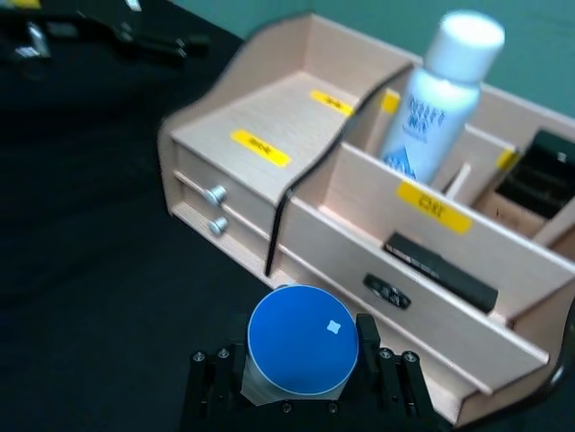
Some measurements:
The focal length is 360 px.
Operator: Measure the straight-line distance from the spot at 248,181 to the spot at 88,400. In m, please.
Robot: 0.166
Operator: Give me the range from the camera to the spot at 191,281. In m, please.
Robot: 0.273
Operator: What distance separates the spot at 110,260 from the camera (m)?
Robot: 0.275
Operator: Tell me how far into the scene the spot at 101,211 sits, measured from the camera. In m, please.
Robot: 0.306
